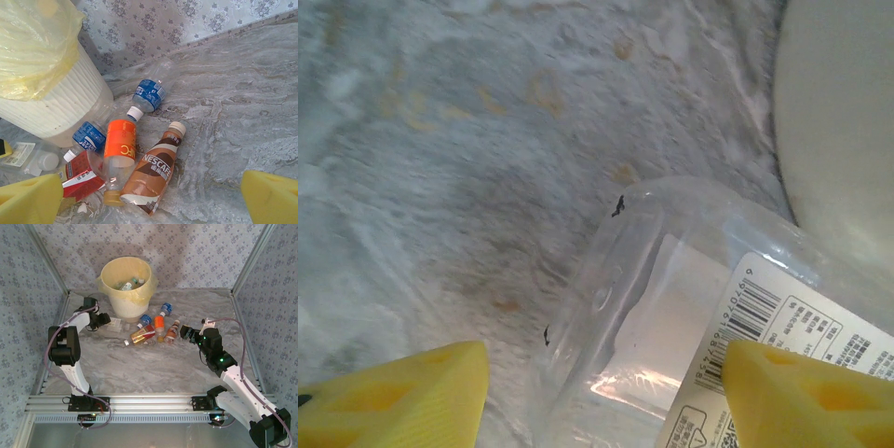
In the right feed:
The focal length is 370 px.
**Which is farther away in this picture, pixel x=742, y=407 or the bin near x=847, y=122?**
That would be the bin near x=847, y=122.

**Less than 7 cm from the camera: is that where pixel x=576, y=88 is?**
no

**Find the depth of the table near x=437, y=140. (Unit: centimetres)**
About 11.8 cm from the camera.

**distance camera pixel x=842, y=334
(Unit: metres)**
Pixel x=842, y=334 sits about 0.101 m away.

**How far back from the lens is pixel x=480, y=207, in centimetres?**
12.3 cm or so.

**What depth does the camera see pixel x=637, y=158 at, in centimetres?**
Pixel x=637, y=158 sits about 13.6 cm away.

